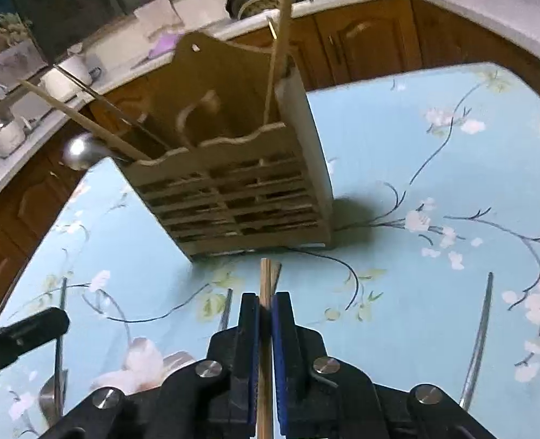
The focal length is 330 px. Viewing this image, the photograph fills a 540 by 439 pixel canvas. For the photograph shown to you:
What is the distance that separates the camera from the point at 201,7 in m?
1.313

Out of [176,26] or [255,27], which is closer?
[255,27]

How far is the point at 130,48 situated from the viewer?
4.816 feet

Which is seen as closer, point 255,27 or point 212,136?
point 212,136

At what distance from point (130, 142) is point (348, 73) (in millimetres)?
992

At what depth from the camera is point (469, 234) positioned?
210 mm

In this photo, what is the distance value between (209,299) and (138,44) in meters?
1.665

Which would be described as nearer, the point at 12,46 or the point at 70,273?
the point at 70,273

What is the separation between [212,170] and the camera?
0.215 m

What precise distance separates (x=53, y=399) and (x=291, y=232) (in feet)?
0.847

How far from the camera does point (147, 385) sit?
0.689 feet

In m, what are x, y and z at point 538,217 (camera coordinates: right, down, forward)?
(0.204, -0.001, 0.192)

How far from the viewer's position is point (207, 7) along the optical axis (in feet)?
4.297

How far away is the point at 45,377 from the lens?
23.7 cm

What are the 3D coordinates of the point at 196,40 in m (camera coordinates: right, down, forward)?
(-0.052, -0.129, 0.212)

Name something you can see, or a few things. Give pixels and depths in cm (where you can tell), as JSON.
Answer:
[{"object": "curved metal utensil", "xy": [477, 342], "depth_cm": 15.7}, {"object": "wooden chopstick", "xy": [265, 413]}]

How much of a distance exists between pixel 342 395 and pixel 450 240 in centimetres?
18.5

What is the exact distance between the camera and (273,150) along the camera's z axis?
0.198 m
